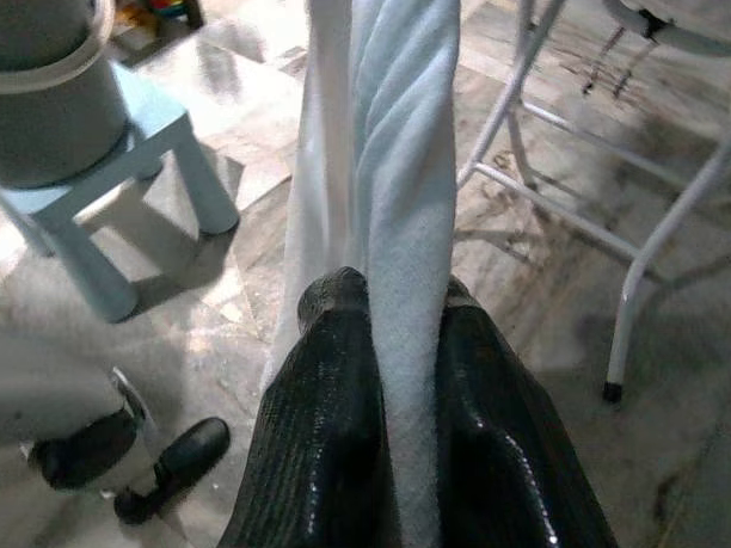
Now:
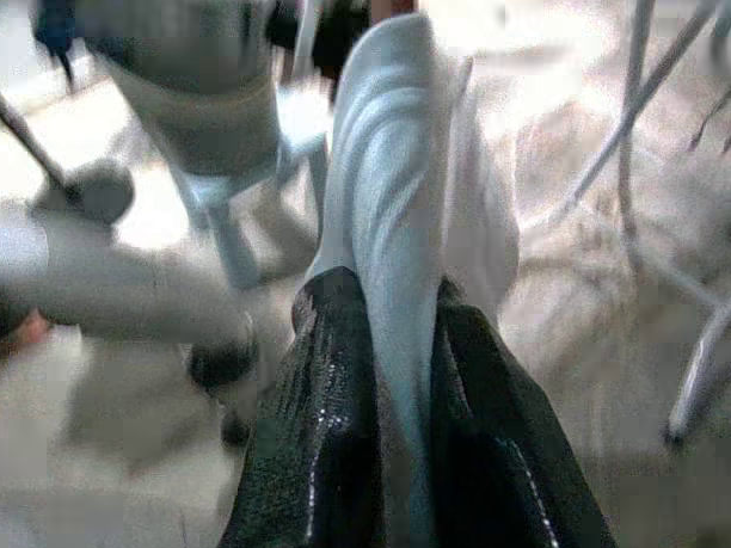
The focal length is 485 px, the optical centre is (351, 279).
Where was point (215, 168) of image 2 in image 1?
[46, 177]
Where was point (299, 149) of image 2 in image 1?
[159, 141]
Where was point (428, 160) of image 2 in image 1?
moved
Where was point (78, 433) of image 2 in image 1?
out of view
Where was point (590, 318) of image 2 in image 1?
[511, 284]
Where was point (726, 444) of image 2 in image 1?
[658, 389]
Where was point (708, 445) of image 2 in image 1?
[644, 394]
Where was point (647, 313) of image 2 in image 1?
[565, 271]
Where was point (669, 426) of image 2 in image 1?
[608, 387]
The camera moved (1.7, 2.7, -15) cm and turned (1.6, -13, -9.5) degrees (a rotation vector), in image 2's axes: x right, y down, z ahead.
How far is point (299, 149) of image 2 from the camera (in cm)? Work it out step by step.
In image 1: (159, 141)
Lens distortion: small
With the camera's turn undone = (159, 141) rotated by (-1.6, 13, 9.5) degrees = (300, 144)
Shift in y = 144 - 149 = -5 px, too small to triangulate
Estimated depth ~ 98.2 cm
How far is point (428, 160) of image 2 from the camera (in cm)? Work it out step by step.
In image 1: it moved, so can't triangulate
Estimated depth ~ 7.8 cm
